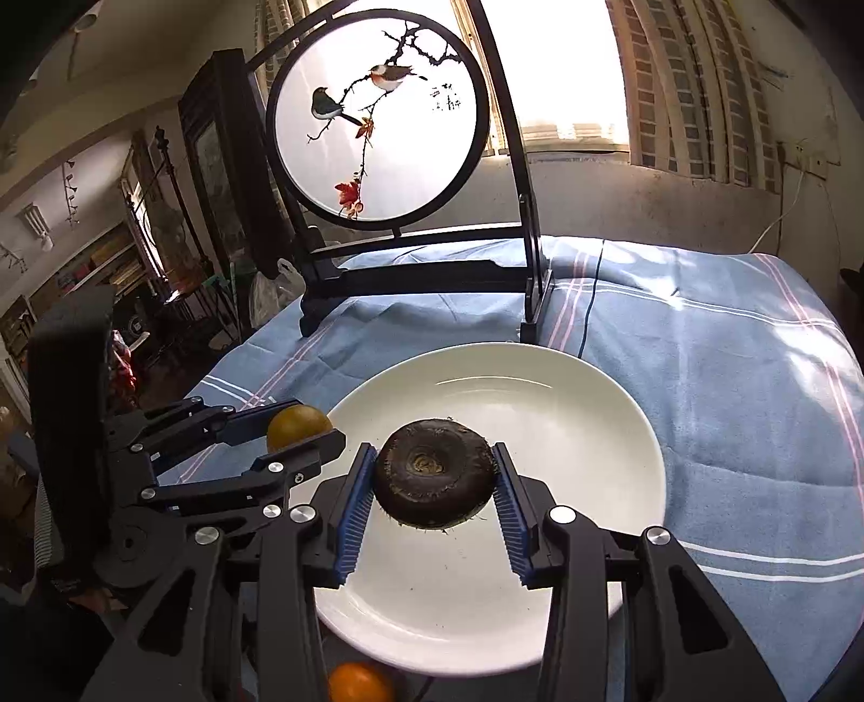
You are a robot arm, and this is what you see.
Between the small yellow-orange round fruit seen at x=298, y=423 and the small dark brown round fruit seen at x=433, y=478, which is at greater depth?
small yellow-orange round fruit
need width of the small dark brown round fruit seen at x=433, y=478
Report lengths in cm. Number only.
4.0
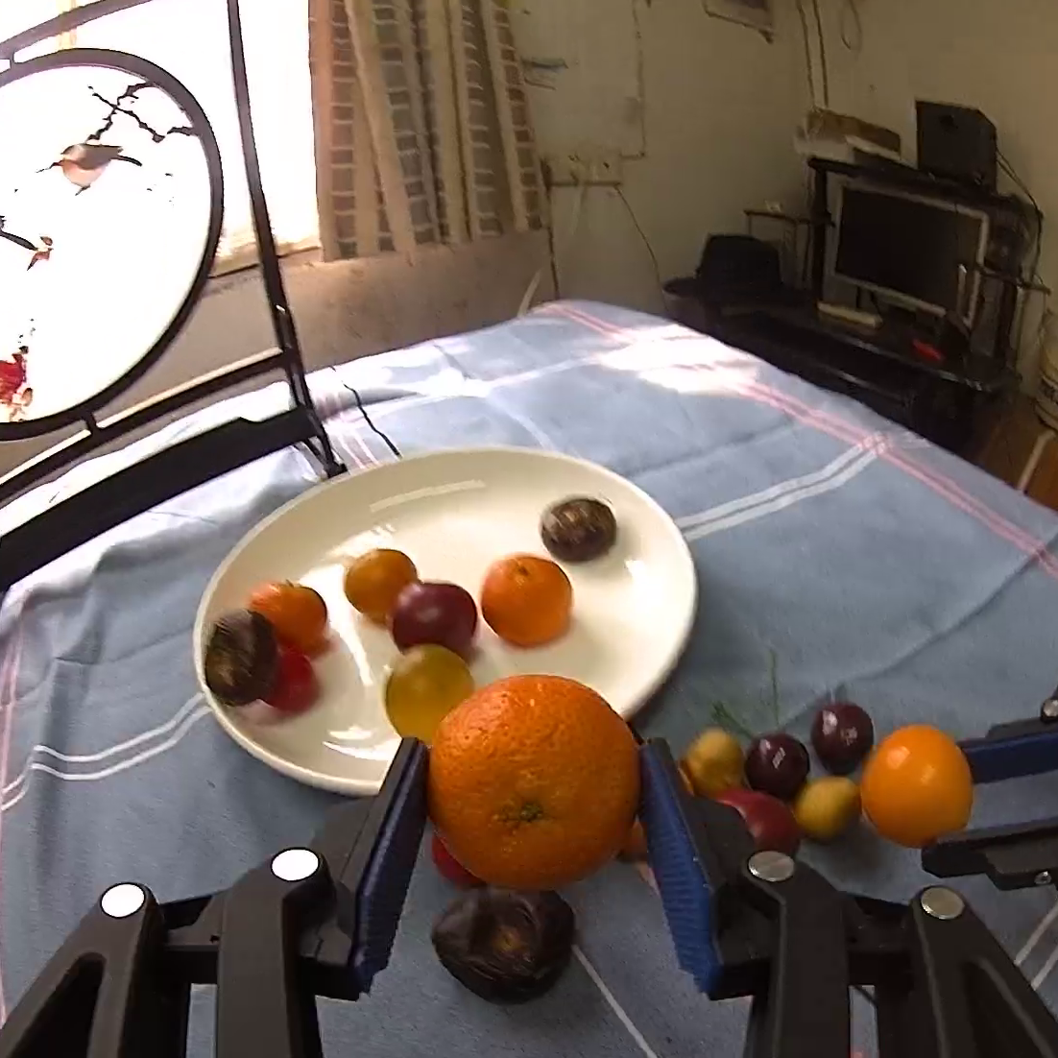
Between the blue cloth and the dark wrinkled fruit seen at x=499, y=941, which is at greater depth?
blue cloth
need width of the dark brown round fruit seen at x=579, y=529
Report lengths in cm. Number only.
4.2
